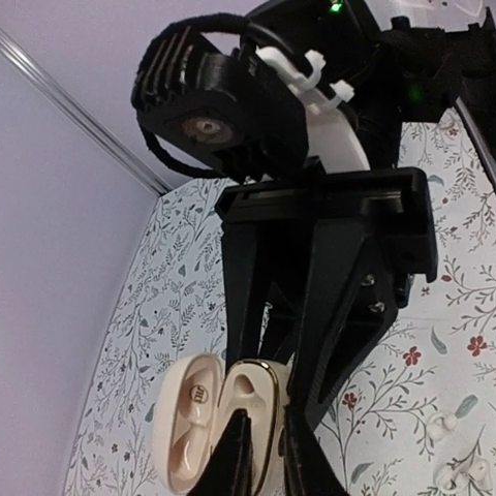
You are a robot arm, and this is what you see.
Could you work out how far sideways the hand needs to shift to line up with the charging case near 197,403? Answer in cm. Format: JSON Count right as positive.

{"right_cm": -2.4}

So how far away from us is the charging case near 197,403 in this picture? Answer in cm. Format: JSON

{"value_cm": 11.3}

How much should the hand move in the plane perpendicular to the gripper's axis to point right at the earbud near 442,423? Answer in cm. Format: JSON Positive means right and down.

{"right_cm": 14.9, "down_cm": 15.7}

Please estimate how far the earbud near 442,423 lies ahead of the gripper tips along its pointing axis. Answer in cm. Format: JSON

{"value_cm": 9.6}

